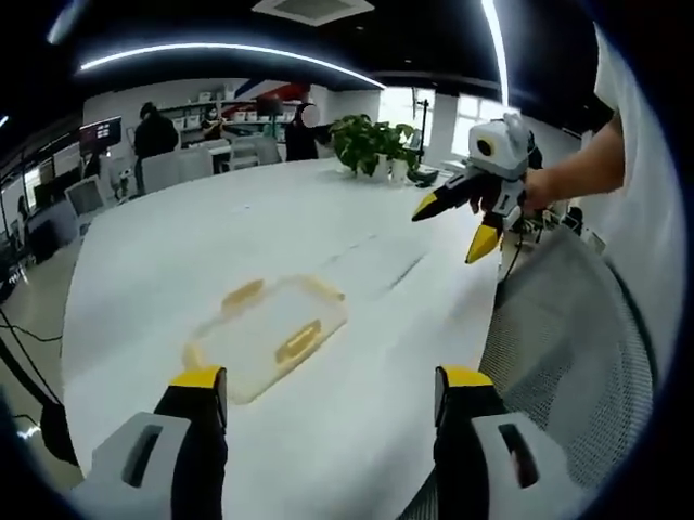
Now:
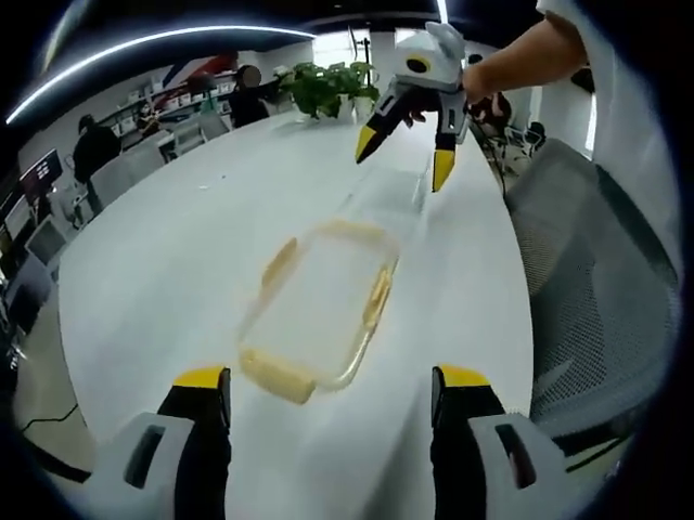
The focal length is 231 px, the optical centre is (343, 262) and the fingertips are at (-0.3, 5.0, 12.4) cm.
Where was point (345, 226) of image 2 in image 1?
[310, 283]
